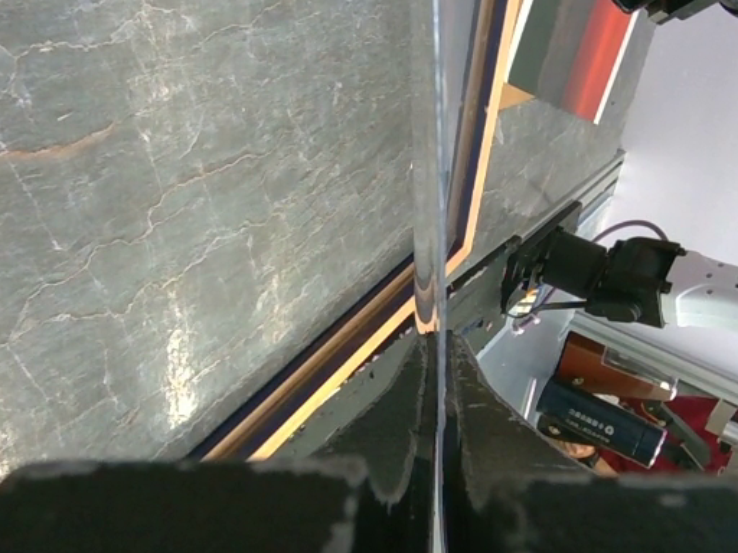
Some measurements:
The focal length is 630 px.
Compute the norm of the vector from point (123, 399) to point (239, 241). Report lengths in inches. Answer: roughly 3.0 inches
Depth ordering question: point (562, 435) in front of point (239, 241) relative to the camera? True or false? Answer: false
What's nearer the camera in this picture, point (420, 434) or point (619, 114)? Answer: point (420, 434)
From the camera's viewpoint, is point (123, 399) closer in than point (655, 41)? True or false? Answer: true
Distance of point (179, 41) from the lens in inches? Answer: roughly 8.2 inches
